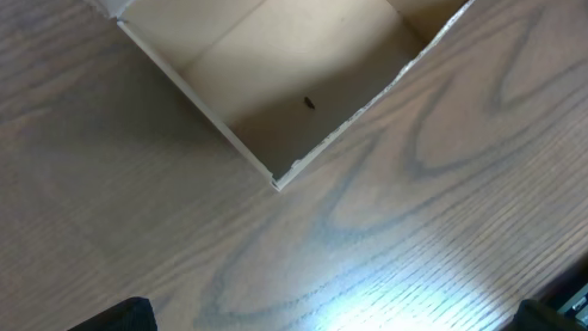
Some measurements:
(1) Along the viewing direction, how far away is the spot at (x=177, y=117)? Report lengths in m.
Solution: It's 0.337 m away.
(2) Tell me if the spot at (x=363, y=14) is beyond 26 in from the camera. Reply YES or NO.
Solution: NO
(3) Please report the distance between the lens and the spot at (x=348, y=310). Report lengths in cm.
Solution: The depth is 31.6 cm.
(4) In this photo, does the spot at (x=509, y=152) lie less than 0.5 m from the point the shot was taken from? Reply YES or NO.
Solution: YES
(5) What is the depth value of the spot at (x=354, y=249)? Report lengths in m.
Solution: 0.321 m.
